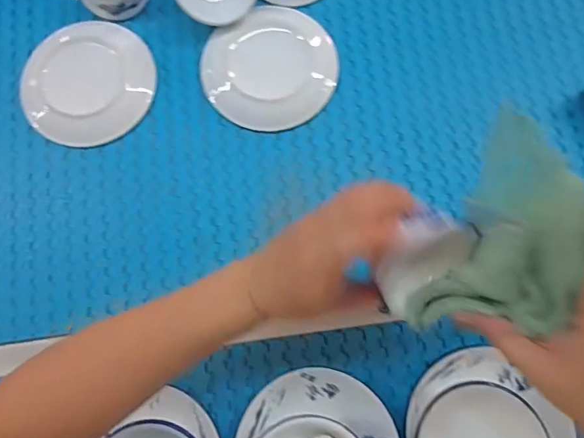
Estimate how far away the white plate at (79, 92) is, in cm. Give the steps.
Edge pixels: (19, 84), (157, 84)
True size ≈ 15.6 cm
Size in pixels = 157 - 19 = 138 px
Focal length ≈ 450 px
Depth = focal length · true size / size in pixels = 450 · 15.6 / 138 = 50.9 cm
